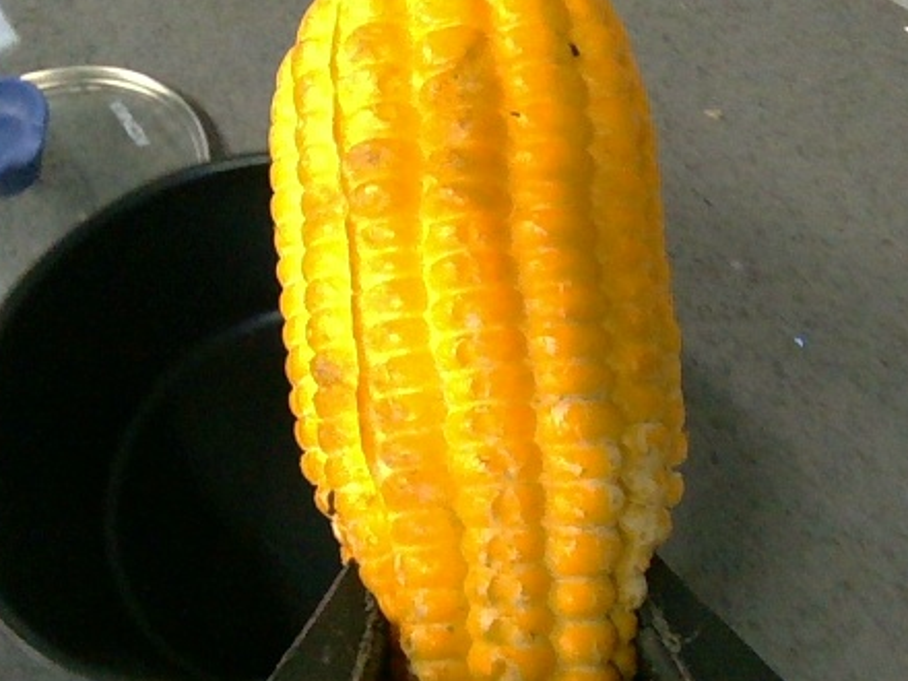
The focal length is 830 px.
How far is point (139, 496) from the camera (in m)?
0.301
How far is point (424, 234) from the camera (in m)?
0.083
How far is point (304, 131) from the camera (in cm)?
9.2
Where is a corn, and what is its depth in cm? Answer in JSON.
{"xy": [483, 335], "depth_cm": 8.1}
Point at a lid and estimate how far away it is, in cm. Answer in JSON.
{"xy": [25, 155], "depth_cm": 32.2}
